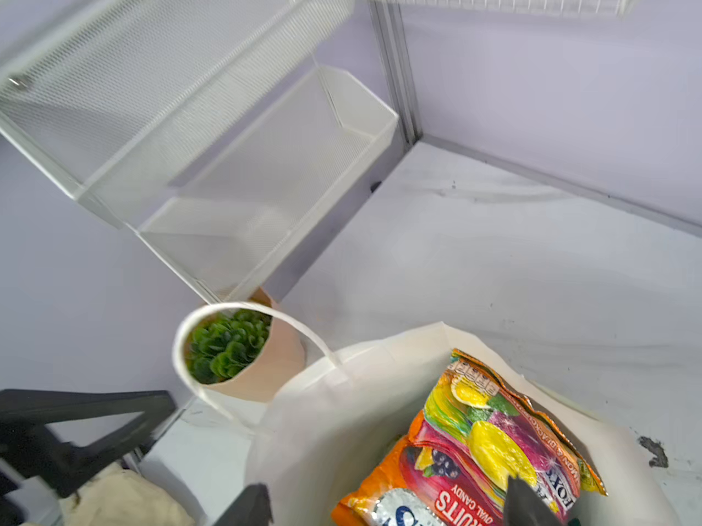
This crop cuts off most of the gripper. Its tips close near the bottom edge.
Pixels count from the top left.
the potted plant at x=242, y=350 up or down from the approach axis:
down
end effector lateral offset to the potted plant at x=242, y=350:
17.7 cm to the left
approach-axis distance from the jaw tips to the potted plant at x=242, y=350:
31.7 cm
